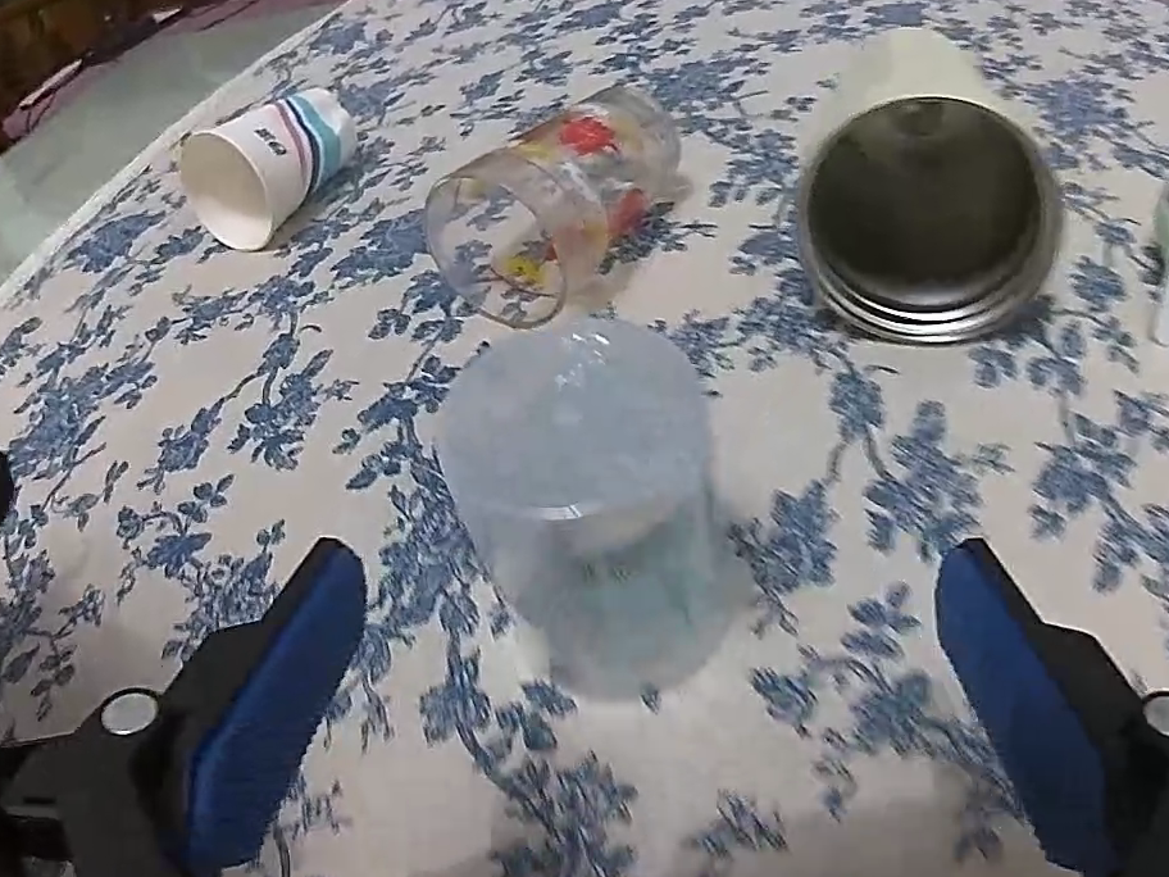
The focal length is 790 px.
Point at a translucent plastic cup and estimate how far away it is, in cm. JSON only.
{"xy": [573, 434], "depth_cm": 15.1}
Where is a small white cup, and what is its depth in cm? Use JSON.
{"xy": [245, 172], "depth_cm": 35.2}
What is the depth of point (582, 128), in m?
0.300
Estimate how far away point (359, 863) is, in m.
0.154
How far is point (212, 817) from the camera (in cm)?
6.1
